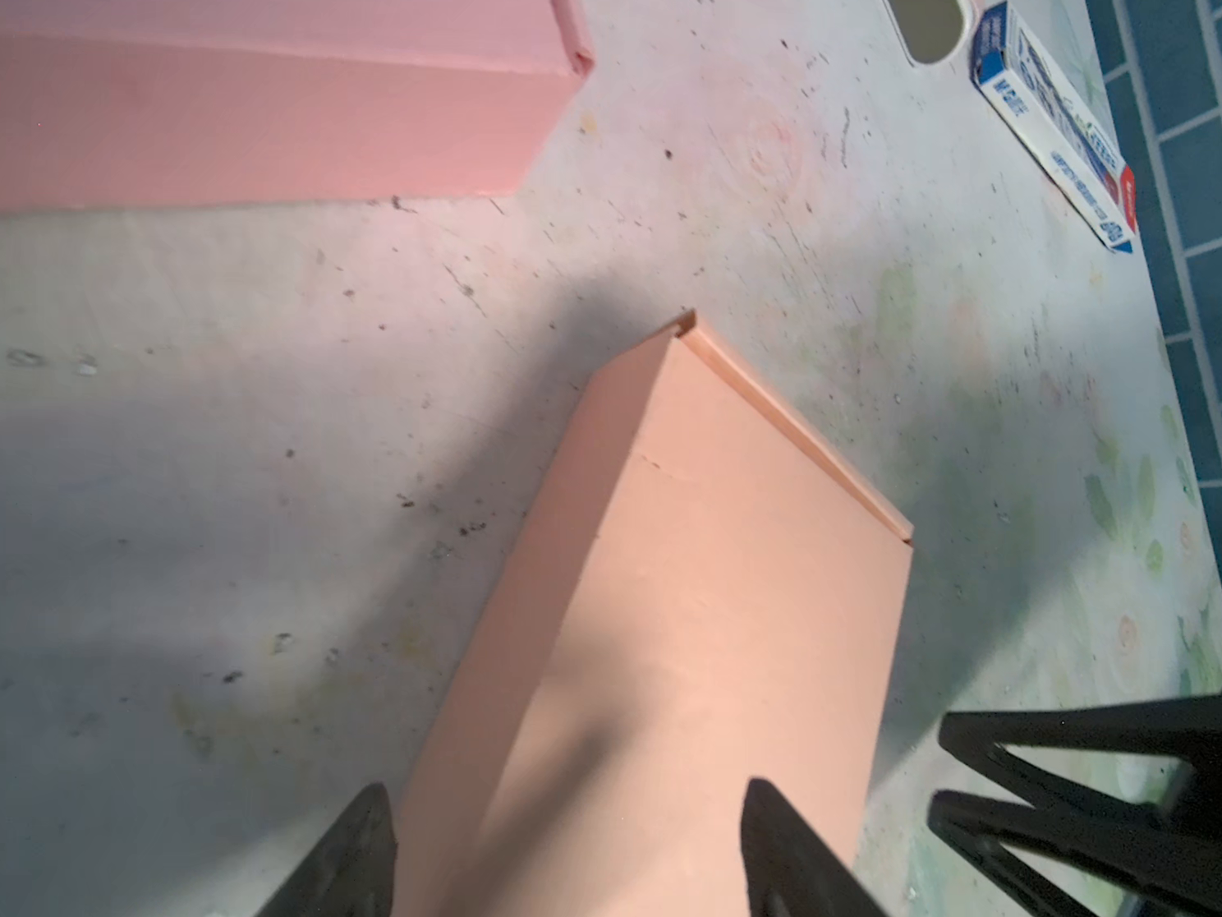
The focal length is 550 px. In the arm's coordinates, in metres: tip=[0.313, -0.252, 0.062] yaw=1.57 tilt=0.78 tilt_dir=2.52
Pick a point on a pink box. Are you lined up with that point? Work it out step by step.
Pink box: at (162, 77)
Where the gripper would land, going straight down: (527, 787)
Offset right in the image ≈ -0.065 m
Offset up in the image ≈ 0.113 m
Image right, in the arm's axes = (cos(yaw), sin(yaw)) = (cos(1.57), sin(1.57)) = (0.001, 1.000)
Image up, in the arm's axes = (-sin(yaw), cos(yaw)) = (-1.000, 0.001)
Move = offset right × image right + offset up × image up = -0.065 × (0.001, 1.000) + 0.113 × (-1.000, 0.001) = (-0.113, -0.065) m
New position = tip + move = (0.313, -0.252) + (-0.113, -0.065) = (0.200, -0.317) m
Length of the move = √((-0.113)² + (-0.065)²) = 0.130 m
Lined up (within 0.02 m)? 0.130 ≥ 0.02, so no
